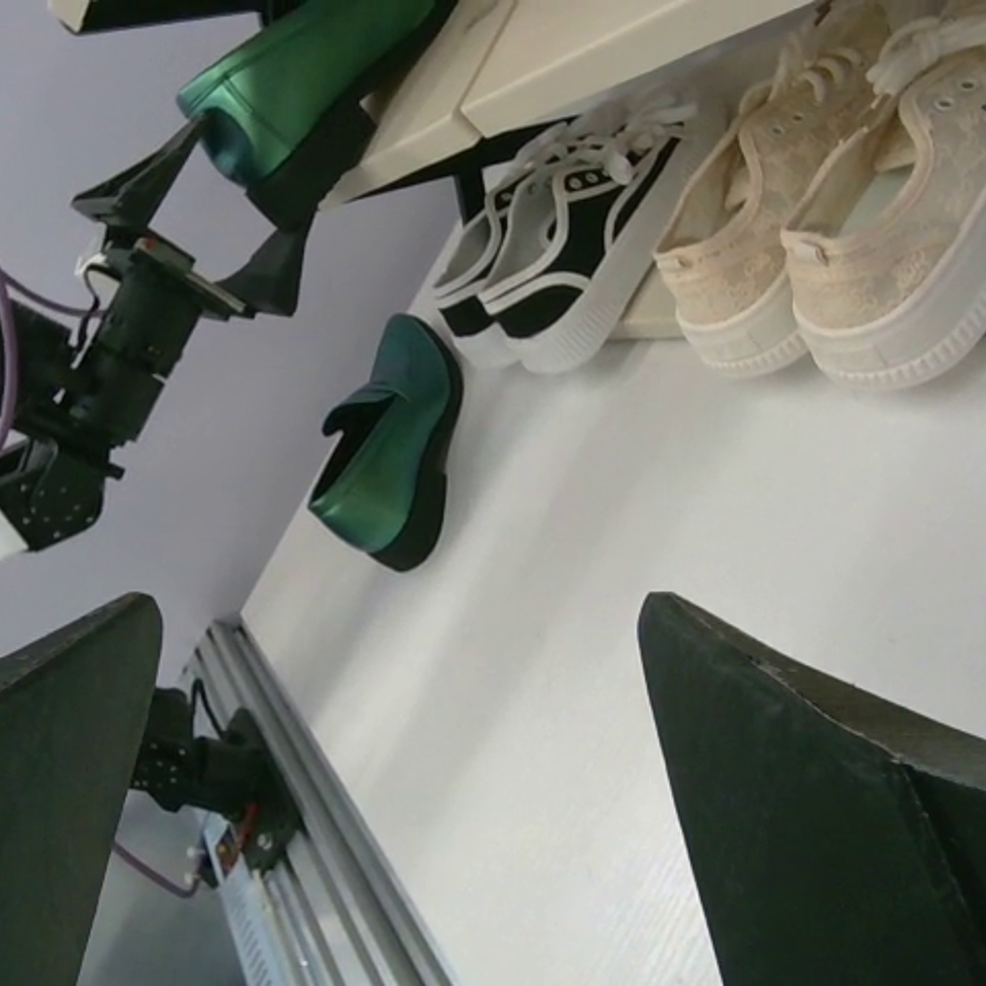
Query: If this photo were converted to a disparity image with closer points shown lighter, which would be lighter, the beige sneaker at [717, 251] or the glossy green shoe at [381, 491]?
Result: the beige sneaker
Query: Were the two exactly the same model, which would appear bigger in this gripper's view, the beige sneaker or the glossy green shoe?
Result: the beige sneaker
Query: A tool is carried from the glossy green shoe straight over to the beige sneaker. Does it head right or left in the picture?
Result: right
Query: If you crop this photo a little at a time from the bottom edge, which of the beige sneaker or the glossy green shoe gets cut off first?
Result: the glossy green shoe
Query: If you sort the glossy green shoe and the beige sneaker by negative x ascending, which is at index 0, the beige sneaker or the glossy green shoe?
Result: the beige sneaker
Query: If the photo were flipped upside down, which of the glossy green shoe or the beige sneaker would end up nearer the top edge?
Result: the glossy green shoe
